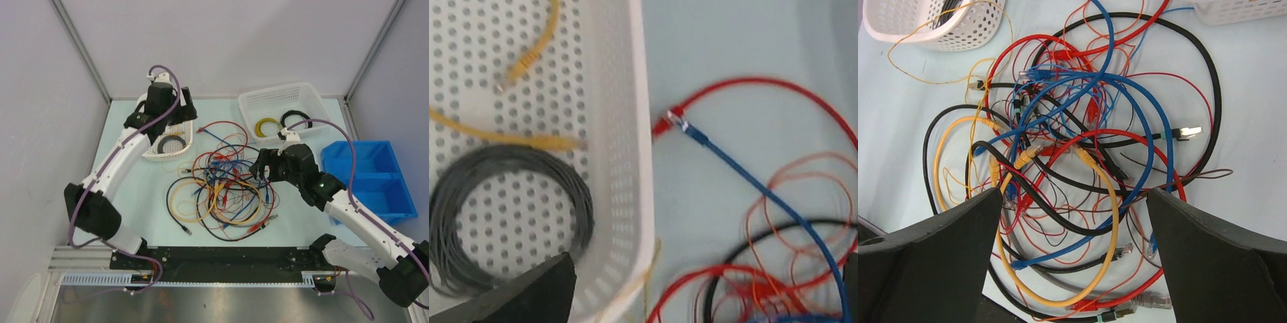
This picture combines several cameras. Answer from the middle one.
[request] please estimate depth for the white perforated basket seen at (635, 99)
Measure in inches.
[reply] 13.2
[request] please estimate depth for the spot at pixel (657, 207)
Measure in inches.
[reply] 15.9
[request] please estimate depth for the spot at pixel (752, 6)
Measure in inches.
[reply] 18.3
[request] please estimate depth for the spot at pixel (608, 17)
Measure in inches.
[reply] 15.2
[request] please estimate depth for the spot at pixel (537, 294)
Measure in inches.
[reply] 4.8
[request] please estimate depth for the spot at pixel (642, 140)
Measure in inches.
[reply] 12.9
